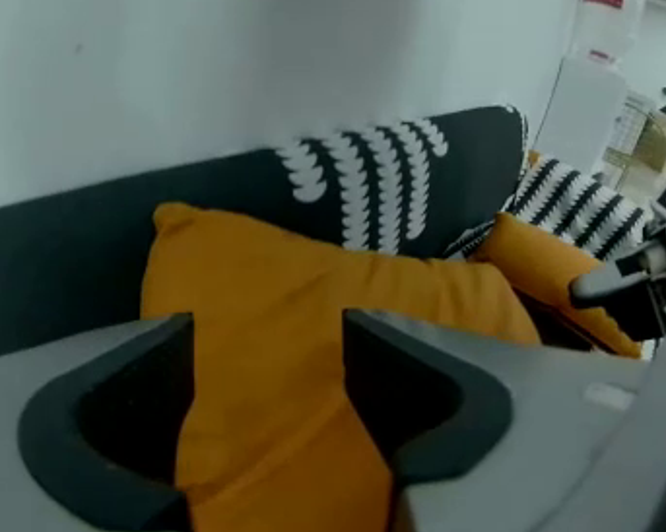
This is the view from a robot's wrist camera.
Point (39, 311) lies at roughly 20 cm from the camera.
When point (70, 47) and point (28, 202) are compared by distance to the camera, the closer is point (70, 47).
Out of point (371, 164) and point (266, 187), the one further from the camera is point (371, 164).
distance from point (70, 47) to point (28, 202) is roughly 15 cm
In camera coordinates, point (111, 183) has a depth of 22 cm.
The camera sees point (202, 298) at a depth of 22 cm.
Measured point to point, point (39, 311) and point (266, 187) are 27 cm apart.
